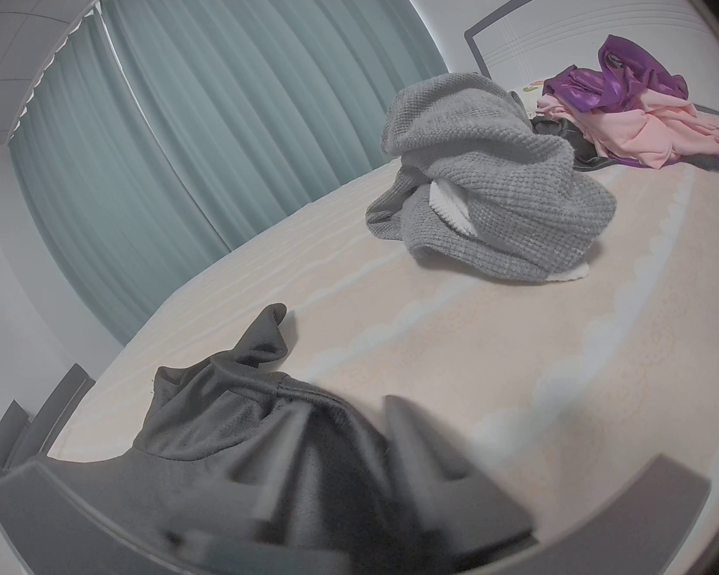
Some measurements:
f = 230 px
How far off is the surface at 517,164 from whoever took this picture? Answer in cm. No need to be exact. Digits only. 10
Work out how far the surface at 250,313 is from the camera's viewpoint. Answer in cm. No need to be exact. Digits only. 23
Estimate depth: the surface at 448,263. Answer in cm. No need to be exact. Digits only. 15
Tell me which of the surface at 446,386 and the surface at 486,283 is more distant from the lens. surface at 486,283
